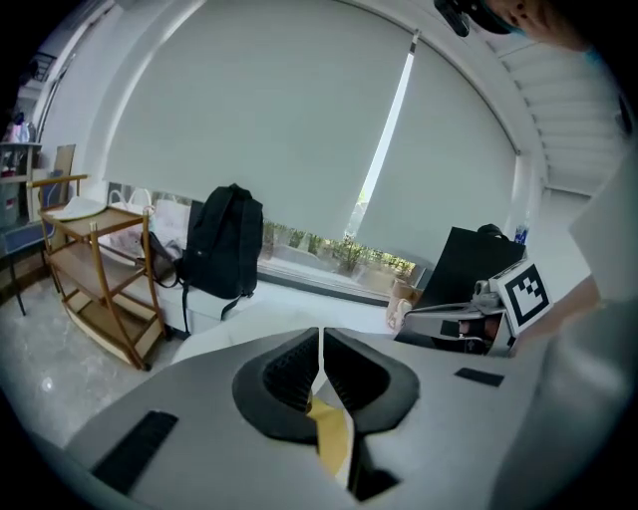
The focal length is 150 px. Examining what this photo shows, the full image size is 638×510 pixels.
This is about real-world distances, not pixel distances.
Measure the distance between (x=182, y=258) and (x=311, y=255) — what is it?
98.0 centimetres

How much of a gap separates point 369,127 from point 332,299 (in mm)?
1024

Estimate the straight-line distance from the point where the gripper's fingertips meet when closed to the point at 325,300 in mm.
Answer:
819

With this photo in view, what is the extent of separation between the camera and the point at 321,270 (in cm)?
139.0

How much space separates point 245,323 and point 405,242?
903 mm

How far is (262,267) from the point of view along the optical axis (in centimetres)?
89.9

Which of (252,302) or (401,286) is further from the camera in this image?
(401,286)

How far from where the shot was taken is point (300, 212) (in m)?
0.739

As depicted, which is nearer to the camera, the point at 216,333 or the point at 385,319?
the point at 216,333

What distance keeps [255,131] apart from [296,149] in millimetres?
221

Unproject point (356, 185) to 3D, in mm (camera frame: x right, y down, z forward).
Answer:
(190, -354, 732)

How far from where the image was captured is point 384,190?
734 mm

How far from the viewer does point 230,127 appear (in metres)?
0.538

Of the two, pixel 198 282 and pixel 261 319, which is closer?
pixel 261 319

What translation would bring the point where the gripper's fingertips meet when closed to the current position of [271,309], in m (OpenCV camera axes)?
(-0.180, 0.145, 0.395)

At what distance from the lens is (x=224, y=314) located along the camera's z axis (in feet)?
1.882

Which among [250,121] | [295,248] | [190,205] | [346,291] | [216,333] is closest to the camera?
[216,333]

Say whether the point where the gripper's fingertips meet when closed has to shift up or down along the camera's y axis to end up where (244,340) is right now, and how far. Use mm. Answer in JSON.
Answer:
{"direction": "down", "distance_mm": 234}

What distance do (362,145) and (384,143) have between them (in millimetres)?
132

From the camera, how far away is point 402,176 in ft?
2.362

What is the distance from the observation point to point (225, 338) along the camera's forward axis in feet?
1.303

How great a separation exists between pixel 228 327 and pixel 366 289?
96.4 cm

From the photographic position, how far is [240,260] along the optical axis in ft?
2.010

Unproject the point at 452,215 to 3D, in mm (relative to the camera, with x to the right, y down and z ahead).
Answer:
(923, -267, 836)

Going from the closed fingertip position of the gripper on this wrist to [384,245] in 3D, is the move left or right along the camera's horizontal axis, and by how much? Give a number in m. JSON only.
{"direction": "right", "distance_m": 0.359}

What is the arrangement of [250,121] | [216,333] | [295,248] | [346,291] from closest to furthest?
[216,333], [250,121], [346,291], [295,248]

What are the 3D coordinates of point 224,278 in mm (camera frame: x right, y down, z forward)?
(-411, 107, 585)
